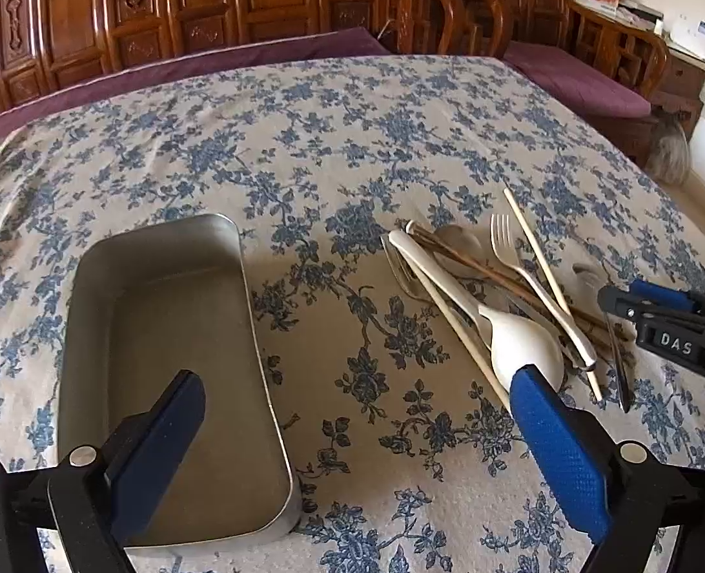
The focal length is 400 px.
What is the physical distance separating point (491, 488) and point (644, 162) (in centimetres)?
140.2

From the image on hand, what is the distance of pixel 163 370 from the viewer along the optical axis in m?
0.242

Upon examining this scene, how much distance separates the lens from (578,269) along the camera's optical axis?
1.017 ft

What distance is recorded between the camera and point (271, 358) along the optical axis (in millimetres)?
256

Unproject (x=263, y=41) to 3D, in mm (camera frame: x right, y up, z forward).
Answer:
(-293, 783, 1078)

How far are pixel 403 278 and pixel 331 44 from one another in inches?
38.94

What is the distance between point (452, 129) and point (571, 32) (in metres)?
1.321

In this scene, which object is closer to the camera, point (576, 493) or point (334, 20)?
point (576, 493)

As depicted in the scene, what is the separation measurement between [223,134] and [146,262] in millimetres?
240

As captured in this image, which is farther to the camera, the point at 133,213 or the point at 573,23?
the point at 573,23

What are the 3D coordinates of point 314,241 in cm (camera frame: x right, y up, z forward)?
(-3.2, 3.6, 32.5)

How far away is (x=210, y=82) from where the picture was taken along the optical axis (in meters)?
0.562

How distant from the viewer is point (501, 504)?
193 mm

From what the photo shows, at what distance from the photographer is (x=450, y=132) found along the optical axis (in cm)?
45.6

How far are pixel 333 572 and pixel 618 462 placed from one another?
0.549ft

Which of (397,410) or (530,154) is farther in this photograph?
(530,154)

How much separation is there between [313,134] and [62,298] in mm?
326

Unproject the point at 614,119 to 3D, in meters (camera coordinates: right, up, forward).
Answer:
(0.755, 0.467, 0.885)

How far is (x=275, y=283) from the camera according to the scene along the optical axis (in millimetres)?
295

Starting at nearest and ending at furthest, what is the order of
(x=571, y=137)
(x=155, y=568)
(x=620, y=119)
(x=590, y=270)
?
(x=155, y=568)
(x=590, y=270)
(x=571, y=137)
(x=620, y=119)

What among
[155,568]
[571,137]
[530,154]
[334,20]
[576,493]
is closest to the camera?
[576,493]

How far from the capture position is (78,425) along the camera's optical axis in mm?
176

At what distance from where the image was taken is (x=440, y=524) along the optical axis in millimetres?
187
